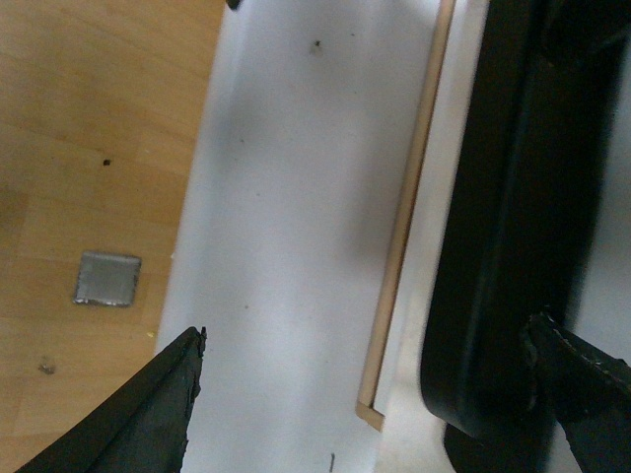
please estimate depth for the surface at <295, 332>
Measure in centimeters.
26.6
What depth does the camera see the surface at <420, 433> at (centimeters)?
13.1
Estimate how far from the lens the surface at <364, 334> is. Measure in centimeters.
30.5
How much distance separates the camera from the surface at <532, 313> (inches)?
3.9
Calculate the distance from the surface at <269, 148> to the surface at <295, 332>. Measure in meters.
0.123
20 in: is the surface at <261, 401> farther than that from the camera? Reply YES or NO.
NO
